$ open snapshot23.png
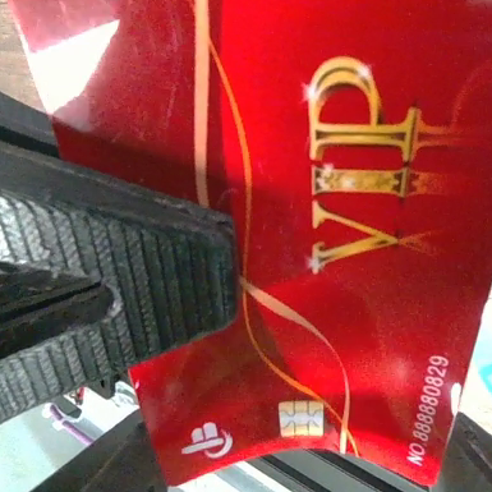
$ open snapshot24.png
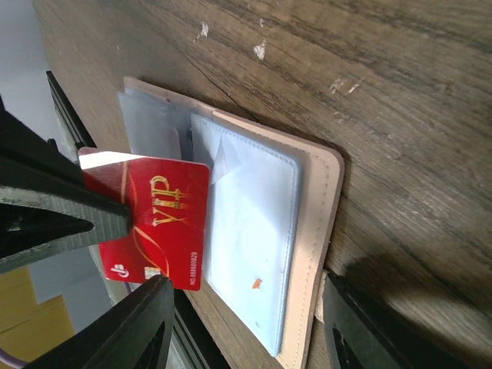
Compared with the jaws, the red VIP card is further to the left in the image.
